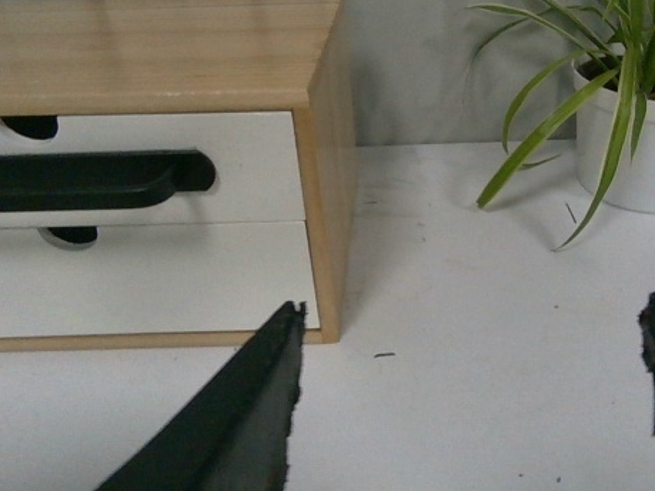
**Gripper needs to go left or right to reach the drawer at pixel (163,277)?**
left

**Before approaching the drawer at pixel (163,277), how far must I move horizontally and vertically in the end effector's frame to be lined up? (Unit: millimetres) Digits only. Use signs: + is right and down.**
-177, 187

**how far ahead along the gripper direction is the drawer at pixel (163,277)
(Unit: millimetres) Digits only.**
233

